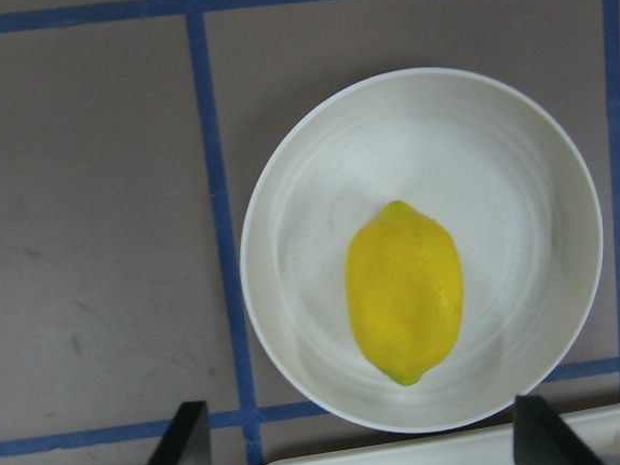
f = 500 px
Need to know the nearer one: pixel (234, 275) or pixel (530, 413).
Pixel (530, 413).
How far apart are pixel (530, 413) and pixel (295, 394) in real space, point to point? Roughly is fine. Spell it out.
Eight inches.
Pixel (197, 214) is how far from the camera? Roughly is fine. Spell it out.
Eleven inches.
